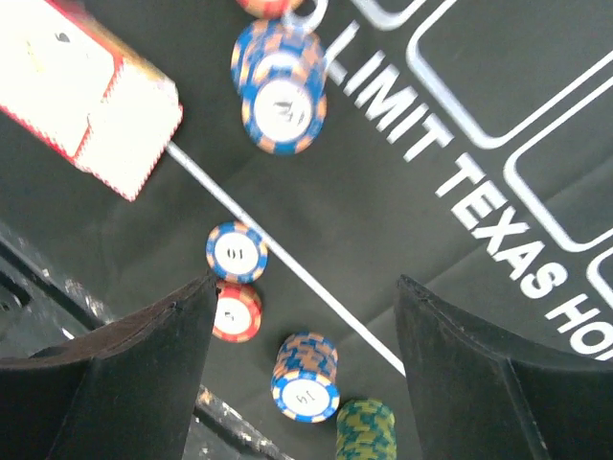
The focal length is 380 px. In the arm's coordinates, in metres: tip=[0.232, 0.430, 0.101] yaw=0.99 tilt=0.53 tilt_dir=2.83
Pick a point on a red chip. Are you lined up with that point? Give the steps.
Red chip: at (239, 304)
Where the gripper would land: (325, 220)
Error right in the picture ≈ -0.053 m
Error up in the picture ≈ -0.055 m
Picture right, in the arm's axes = (cos(yaw), sin(yaw)) = (cos(0.99), sin(0.99)) = (0.549, 0.836)
Picture up, in the arm's axes = (-sin(yaw), cos(yaw)) = (-0.836, 0.549)
Move = error right × picture right + error up × picture up = -0.053 × (0.549, 0.836) + (-0.055) × (-0.836, 0.549) = (0.017, -0.075) m
Goal = tip + move = (0.232, 0.430) + (0.017, -0.075) = (0.249, 0.355) m
Distance to move = √(0.017² + (-0.075)²) = 0.077 m
Lined up (within 0.02 m)? 0.077 ≥ 0.02, so no
